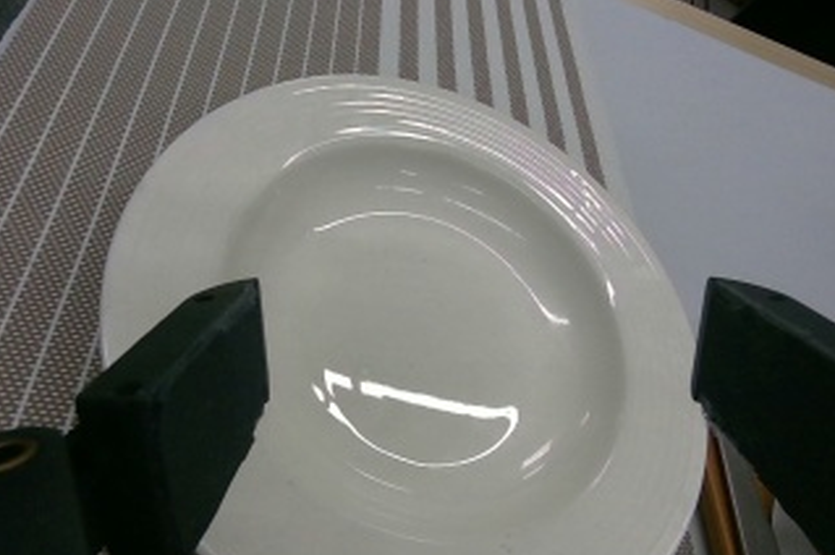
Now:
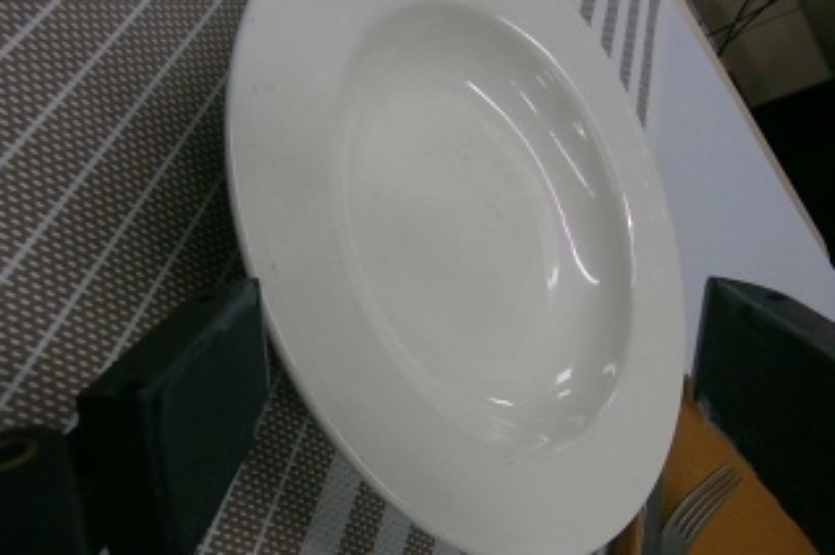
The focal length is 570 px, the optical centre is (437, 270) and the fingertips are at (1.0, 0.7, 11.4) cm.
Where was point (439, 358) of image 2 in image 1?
[417, 475]
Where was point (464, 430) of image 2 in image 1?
[450, 543]
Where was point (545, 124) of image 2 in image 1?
[456, 201]
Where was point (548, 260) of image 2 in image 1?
[507, 318]
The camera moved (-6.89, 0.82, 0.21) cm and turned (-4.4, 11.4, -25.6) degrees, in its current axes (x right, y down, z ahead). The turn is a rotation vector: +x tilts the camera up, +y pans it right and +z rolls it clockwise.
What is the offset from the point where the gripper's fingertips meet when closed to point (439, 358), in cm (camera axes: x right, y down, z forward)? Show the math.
Same point in image 1: (417, 475)
Lens distortion: small
With the camera's turn undone = (417, 475) rotated by (4.4, -11.4, 25.6) degrees = (227, 381)
Shift in x = 227 − 439 = -212 px
Pixels from centre = 227 − 437 = -210 px
Depth = (focal length × move right − pixels from centre × move ahead) ÷ shift = (570 × (-6.89) − (-210) × 0.21) ÷ (-212) = (-3927.3 − (-44.1)) ÷ (-212) = -3883.2 ÷ (-212) = 18.3 cm
Right of the camera = (x − centre x) × depth ÷ focal length = (439 − 437) × 18.3 ÷ 570 = 0.1 cm
Down from the camera = (y − centre y) × depth ÷ focal length = (358 − 270) × 18.3 ÷ 570 = 2.8 cm
From the fingertips = (right, down, depth) − fingertips = (0.1, 2.8, 18.3) − (1.0, 0.7, 11.4) = (-0.9, 2.1, 6.9) cm
If I closed now, would that point be between the fingertips? no
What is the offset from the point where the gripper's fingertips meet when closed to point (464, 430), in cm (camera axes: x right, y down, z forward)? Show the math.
Same point in image 1: (450, 543)
Lens distortion: small
With the camera's turn undone = (450, 543) rotated by (4.4, -11.4, 25.6) degrees = (229, 455)
Shift in x = 229 − 464 = -235 px
Pixels from centre = 229 − 437 = -208 px
Depth = (focal length × move right − pixels from centre × move ahead) ÷ shift = (570 × (-6.89) − (-208) × 0.21) ÷ (-235) = (-3927.3 − (-43.68)) ÷ (-235) = -3883.62 ÷ (-235) = 16.5 cm
Right of the camera = (x − centre x) × depth ÷ focal length = (464 − 437) × 16.5 ÷ 570 = 0.8 cm
Down from the camera = (y − centre y) × depth ÷ focal length = (430 − 270) × 16.5 ÷ 570 = 4.6 cm
From the fingertips = (right, down, depth) − fingertips = (0.8, 4.6, 16.5) − (1.0, 0.7, 11.4) = (-0.2, 3.9, 5.1) cm
If I closed now, would that point be between the fingertips? no
